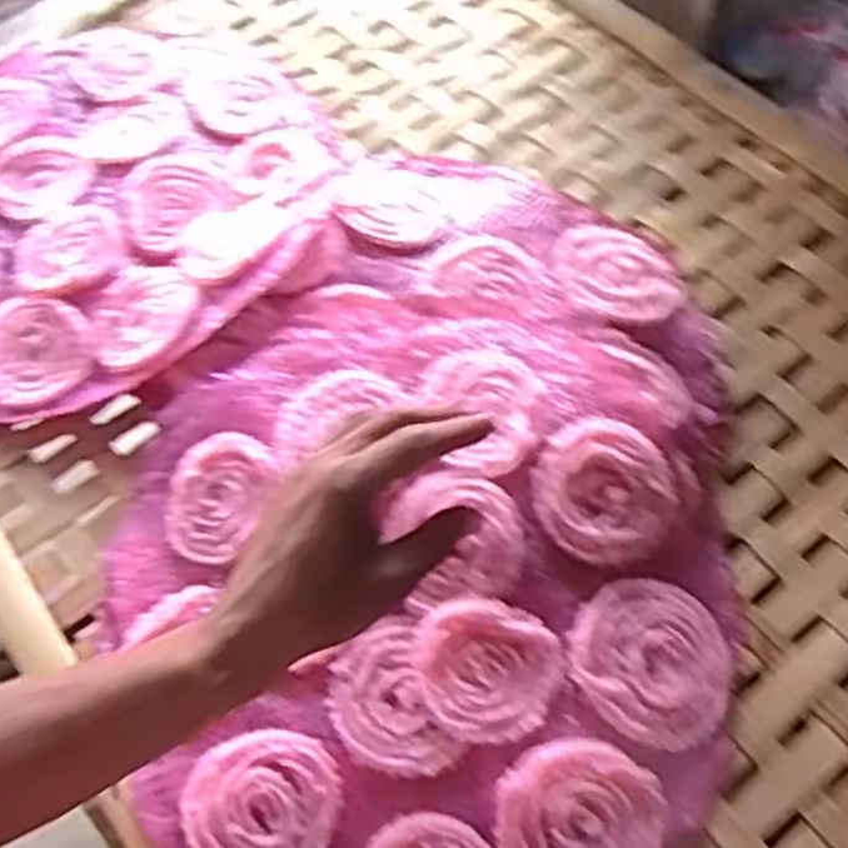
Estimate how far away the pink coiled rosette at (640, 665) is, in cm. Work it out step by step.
Endpoints: (650, 578), (650, 748)
Actual size ≈ 8.9 cm
Size in pixels = 748 - 578 = 170 px
Focal length ≈ 1000 px
Depth = focal length * actual size / size in pixels = 1000 * 8.9 / 170 = 52.4 cm
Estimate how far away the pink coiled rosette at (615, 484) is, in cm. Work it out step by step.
Endpoints: (532, 500), (681, 501)
Actual size ≈ 8.3 cm
Size in pixels = sqrt((681 - 532)^2 + (501 - 500)^2) = 149 px
Depth = focal length * actual size / size in pixels = 1000 * 8.3 / 149 = 55.7 cm
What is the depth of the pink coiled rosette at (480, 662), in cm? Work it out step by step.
Endpoints: (413, 663), (564, 663)
Actual size ≈ 7.8 cm
Size in pixels = 564 - 413 = 151 px
Depth = focal length * actual size / size in pixels = 1000 * 7.8 / 151 = 51.7 cm
